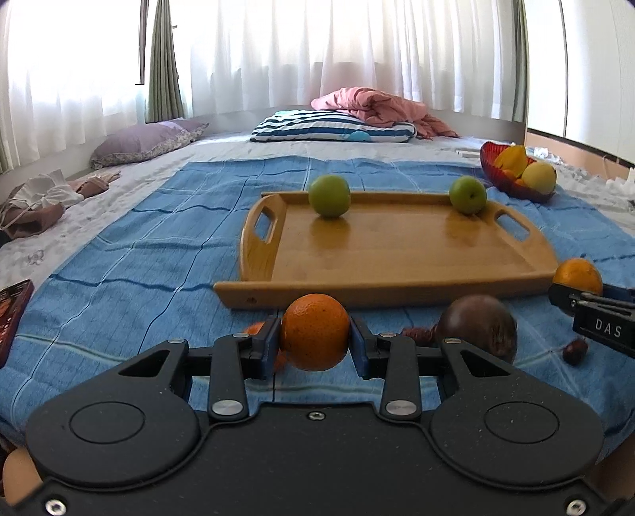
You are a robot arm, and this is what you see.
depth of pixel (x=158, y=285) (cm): 27.2
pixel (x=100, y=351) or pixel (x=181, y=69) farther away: pixel (x=181, y=69)
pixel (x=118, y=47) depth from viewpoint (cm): 103.3
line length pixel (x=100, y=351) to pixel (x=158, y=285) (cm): 10.2
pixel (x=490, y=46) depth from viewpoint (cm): 131.7
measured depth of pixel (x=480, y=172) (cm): 64.7
